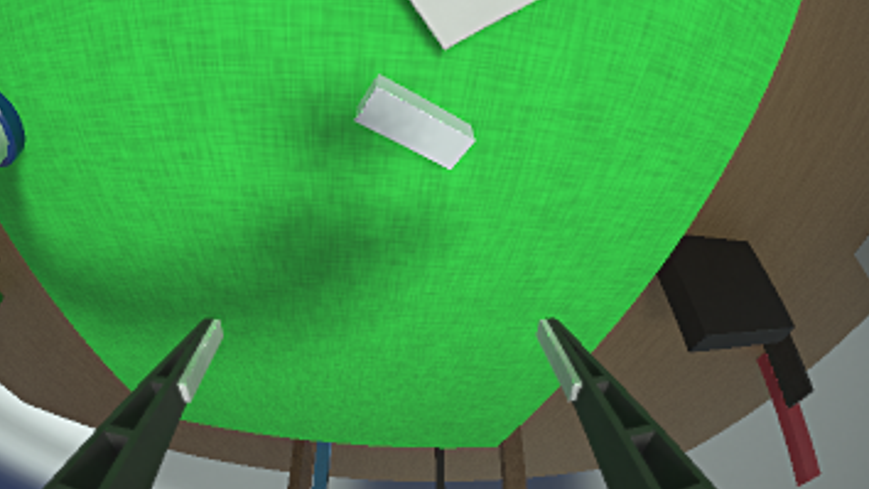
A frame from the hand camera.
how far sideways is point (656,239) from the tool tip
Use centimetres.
29.4 to the right
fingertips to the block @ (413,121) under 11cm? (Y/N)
N.
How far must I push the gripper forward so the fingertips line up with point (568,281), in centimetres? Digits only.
28.5
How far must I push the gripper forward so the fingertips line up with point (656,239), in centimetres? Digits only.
25.7
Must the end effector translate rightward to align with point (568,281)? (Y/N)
Y.
